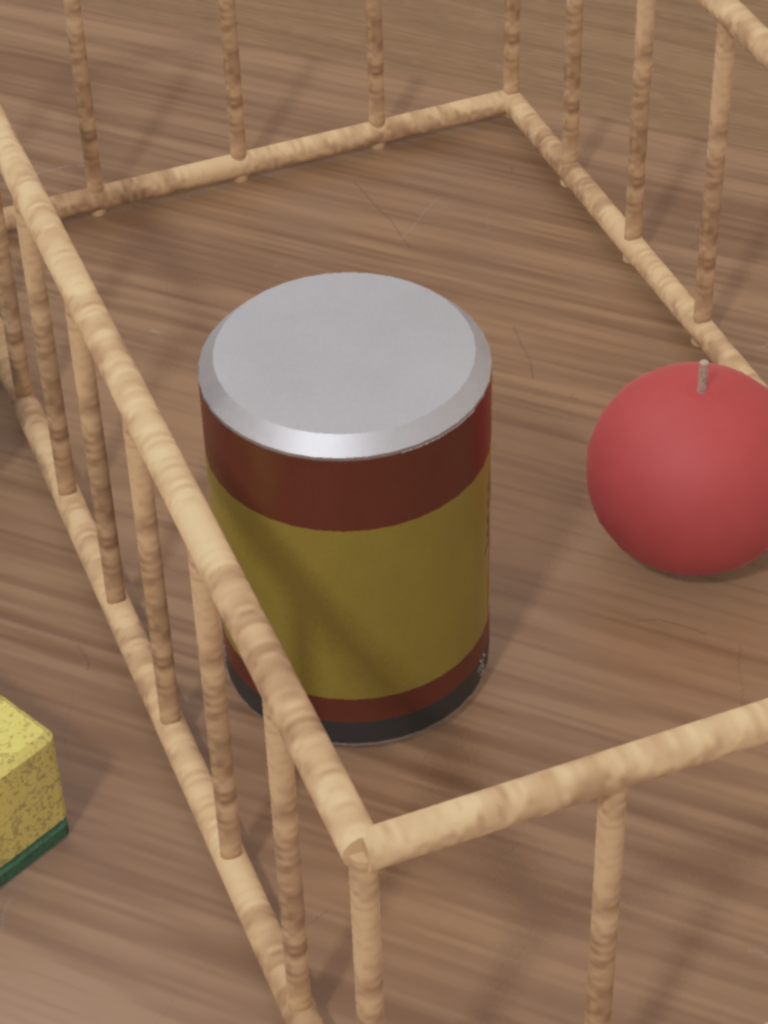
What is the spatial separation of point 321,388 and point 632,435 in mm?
115

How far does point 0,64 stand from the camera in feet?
2.942

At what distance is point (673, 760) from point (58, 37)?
21.50 inches

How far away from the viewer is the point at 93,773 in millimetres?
621

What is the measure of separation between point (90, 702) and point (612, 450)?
0.531 ft

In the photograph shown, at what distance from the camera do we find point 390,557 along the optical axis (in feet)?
1.893

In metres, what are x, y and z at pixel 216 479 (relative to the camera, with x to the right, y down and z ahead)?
(-0.043, -0.008, 0.585)

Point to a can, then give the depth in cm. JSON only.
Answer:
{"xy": [357, 494], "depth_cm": 56.1}

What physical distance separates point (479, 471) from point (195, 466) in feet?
0.508

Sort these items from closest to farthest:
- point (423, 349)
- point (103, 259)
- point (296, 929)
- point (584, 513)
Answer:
point (296, 929) → point (423, 349) → point (584, 513) → point (103, 259)

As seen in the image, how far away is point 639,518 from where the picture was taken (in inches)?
25.34

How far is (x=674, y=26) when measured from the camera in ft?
8.408

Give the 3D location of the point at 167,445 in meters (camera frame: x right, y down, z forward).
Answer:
(-0.049, -0.015, 0.527)

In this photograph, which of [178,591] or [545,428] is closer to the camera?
[178,591]

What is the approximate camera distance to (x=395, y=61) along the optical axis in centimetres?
252.1

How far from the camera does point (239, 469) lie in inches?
22.44

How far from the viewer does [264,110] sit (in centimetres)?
86.7

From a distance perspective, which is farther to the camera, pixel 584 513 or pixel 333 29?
pixel 333 29
